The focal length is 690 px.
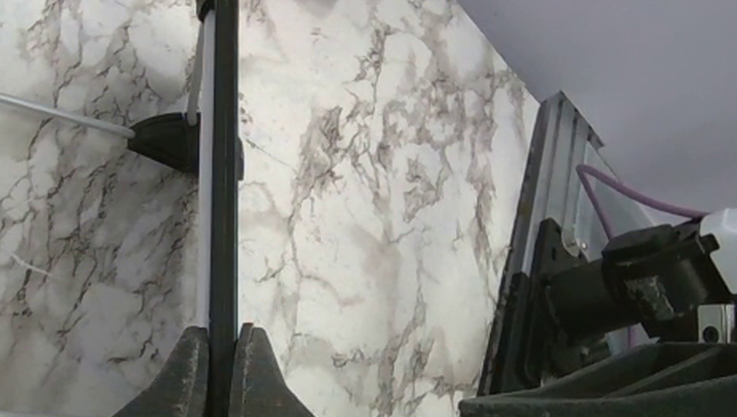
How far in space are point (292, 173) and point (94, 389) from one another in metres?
0.210

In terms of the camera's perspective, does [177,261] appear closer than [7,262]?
No

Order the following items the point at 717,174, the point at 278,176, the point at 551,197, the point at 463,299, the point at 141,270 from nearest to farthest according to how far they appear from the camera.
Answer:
the point at 141,270 → the point at 278,176 → the point at 463,299 → the point at 551,197 → the point at 717,174

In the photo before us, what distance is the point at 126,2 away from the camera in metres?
0.414

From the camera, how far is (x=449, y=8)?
29.57 inches

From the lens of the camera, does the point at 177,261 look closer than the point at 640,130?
Yes

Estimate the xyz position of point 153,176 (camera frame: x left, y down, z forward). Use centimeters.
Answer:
(12.1, -1.8, 37.6)

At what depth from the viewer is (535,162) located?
0.742 meters

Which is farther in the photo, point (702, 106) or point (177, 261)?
point (702, 106)

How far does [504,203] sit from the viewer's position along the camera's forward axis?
67.1 cm

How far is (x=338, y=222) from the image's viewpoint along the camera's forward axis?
0.481 meters

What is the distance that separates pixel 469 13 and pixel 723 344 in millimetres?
655

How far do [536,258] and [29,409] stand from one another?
1.575ft

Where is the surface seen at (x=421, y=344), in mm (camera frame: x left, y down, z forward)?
(-36, 97, 496)

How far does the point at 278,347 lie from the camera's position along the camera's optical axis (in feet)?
1.297

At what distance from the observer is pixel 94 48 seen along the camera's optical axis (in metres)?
0.381

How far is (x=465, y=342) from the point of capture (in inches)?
21.02

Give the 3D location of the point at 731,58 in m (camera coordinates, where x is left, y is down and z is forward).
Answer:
(-0.373, -0.155, 0.795)

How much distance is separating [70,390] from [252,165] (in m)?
0.193

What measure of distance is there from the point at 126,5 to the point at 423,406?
323 millimetres

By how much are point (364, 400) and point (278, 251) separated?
0.108 m

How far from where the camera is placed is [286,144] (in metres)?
0.473

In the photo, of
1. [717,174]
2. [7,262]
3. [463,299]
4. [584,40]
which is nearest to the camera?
[7,262]
